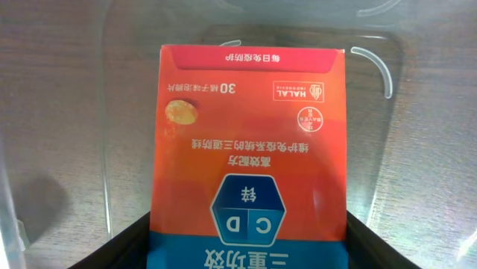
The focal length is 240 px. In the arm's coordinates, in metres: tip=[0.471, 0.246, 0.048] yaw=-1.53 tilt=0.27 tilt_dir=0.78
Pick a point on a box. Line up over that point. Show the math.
Box: pixel (249, 208)
Spot straight below the gripper: (235, 222)
Gap right in the image ≈ 0.008 m
Gap up in the image ≈ 0.017 m
Image right, in the arm's axes = (cos(yaw), sin(yaw)) = (cos(-1.53), sin(-1.53)) = (0.041, -0.999)
Image up, in the arm's axes = (-sin(yaw), cos(yaw)) = (0.999, 0.041)
Move = gap right × image right + gap up × image up = 0.008 × (0.041, -0.999) + 0.017 × (0.999, 0.041) = (0.017, -0.007) m
Target = tip + move = (0.471, 0.246) + (0.017, -0.007) = (0.488, 0.239) m
Length of the move = √(0.017² + (-0.007)²) = 0.018 m
Lined up to begin with (within 0.02 m)? 0.018 < 0.02, so yes
